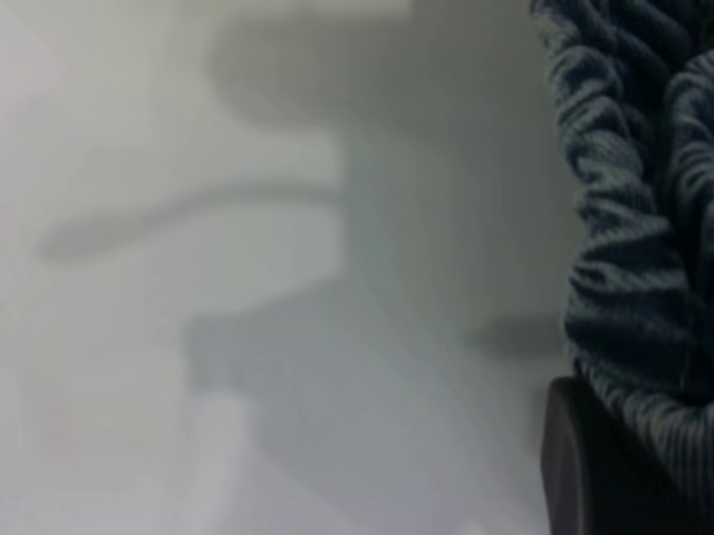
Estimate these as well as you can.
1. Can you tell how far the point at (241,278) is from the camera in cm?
16.5 cm.
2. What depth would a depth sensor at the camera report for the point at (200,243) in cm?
16.4 cm.
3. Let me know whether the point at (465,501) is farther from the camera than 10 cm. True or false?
True.
